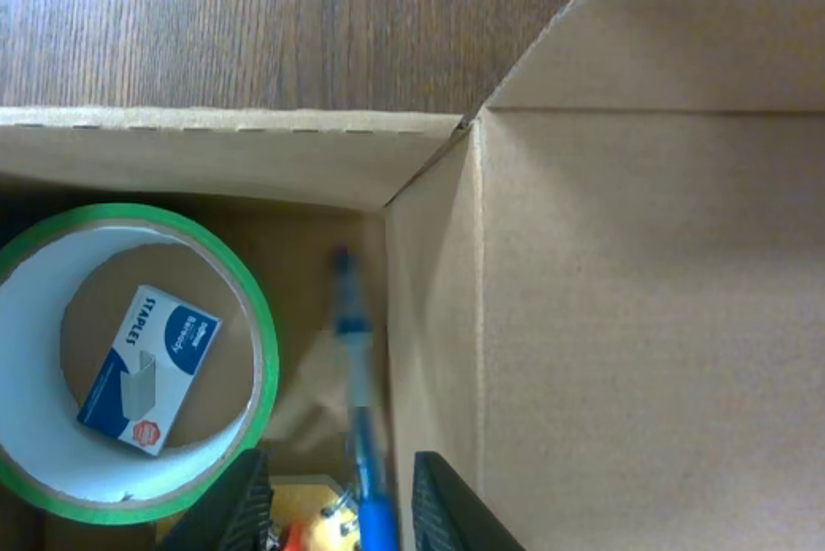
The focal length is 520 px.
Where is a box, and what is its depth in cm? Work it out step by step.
Location: (165, 335)
Opposite edges: (117, 437), (182, 301)
Size in pixels = √((182 − 117)² + (437 − 301)²) = 151 px
Physical size ≈ 5.1 cm
Depth = focal length × physical size ÷ size in pixels = 520 × 5.1 ÷ 151 = 17.6 cm
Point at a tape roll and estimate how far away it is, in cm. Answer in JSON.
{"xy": [99, 483], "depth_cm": 15.1}
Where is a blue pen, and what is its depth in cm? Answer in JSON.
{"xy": [353, 327], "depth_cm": 19.6}
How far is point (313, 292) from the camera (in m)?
0.20
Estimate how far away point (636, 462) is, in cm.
10.2
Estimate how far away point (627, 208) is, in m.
0.10
